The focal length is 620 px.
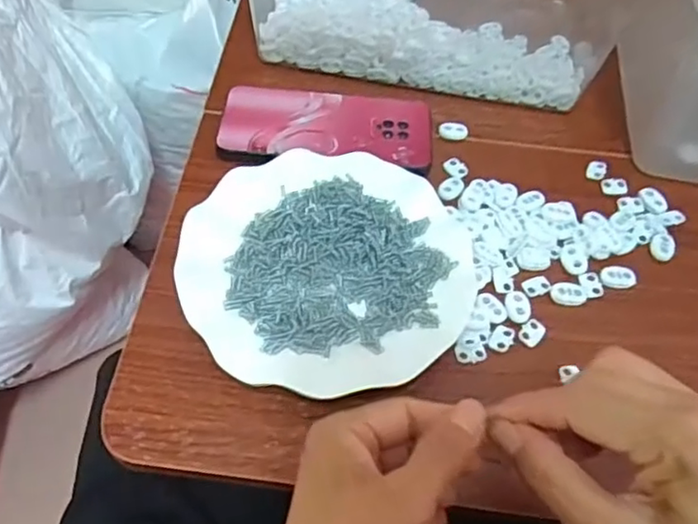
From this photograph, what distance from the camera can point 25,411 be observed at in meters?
0.840

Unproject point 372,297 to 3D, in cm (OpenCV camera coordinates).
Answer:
(1.4, 2.3, 40.1)

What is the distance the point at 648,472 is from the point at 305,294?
8.56 inches

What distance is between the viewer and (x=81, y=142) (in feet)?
2.189

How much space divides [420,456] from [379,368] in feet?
0.348

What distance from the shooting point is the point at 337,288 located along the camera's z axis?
40.3 cm

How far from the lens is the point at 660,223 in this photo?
465 mm

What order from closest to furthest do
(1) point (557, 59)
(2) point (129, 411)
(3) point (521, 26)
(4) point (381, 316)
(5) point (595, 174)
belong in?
(2) point (129, 411) → (4) point (381, 316) → (5) point (595, 174) → (1) point (557, 59) → (3) point (521, 26)

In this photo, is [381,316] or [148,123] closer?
[381,316]

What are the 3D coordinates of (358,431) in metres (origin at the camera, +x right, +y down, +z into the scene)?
(0.004, 0.076, 0.282)

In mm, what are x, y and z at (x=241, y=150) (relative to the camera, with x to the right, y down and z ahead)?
(-81, -84, 466)

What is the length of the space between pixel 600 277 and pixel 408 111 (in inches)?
7.47

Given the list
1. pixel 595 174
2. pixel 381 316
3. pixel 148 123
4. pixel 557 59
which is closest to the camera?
pixel 381 316

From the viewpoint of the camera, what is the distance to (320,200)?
0.433 m

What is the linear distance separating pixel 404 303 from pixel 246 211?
12.5 centimetres

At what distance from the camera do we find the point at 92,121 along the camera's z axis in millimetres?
683

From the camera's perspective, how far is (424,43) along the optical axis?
0.517 meters

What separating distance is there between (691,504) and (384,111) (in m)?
0.350

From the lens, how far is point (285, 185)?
0.442m

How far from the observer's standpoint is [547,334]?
402 mm

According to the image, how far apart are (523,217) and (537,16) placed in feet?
0.843

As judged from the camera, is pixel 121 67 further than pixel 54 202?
Yes
